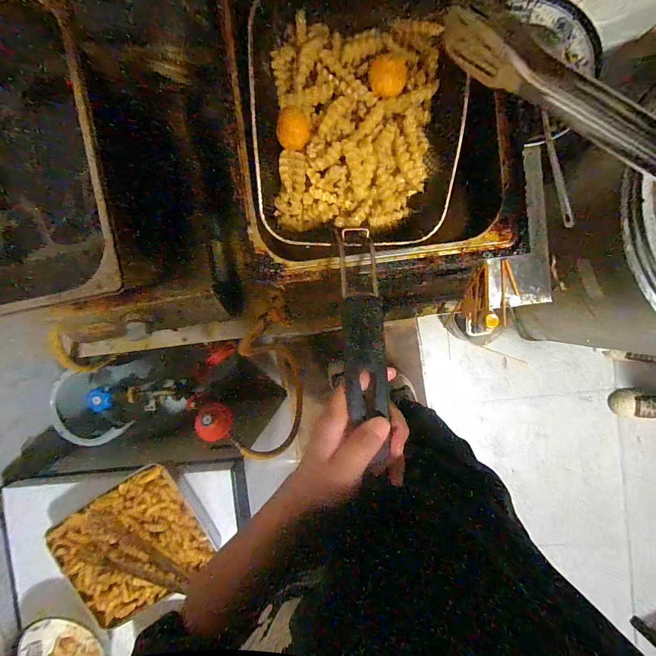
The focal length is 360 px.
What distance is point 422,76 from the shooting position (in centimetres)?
35.6

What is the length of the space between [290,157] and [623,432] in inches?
70.18

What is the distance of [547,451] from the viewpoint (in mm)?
1485

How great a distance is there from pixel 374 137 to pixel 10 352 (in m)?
0.999

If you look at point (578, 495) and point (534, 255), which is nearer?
point (534, 255)

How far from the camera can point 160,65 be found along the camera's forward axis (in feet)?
1.663

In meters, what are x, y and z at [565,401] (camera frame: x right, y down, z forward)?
(0.967, 0.301, 1.454)

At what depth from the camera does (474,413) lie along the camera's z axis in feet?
4.771

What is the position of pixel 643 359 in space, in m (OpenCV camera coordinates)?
(1.171, 0.117, 1.323)

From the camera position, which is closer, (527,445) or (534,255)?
(534,255)

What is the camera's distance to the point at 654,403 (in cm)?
136.1

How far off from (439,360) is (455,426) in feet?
0.955

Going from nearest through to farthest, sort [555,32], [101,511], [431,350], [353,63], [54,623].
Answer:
[353,63] → [555,32] → [101,511] → [54,623] → [431,350]

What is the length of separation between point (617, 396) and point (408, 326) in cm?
88.9

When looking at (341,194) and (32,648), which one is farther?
(32,648)

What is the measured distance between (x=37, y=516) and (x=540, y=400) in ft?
5.473

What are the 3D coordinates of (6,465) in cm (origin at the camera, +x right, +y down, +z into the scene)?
(-81.9, 35.0, 90.9)

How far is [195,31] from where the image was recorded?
0.520 m

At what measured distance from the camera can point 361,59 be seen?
14.14 inches

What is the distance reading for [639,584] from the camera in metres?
1.713

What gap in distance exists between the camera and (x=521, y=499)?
151.2 centimetres

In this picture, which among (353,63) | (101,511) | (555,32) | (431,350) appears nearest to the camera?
(353,63)

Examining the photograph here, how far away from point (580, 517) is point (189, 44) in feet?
6.709
